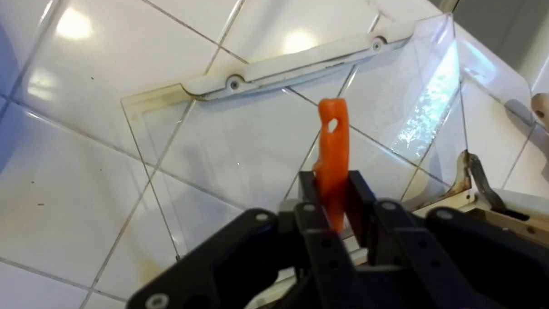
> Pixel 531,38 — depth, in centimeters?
38.2 centimeters.
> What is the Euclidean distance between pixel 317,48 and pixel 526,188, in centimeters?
30.9 centimeters.
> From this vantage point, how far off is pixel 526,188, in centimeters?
38.2 centimeters.
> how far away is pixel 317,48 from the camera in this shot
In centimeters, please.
25.3 centimeters.
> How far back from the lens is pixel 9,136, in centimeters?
23.9 centimeters.
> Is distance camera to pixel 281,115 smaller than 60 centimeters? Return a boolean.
True
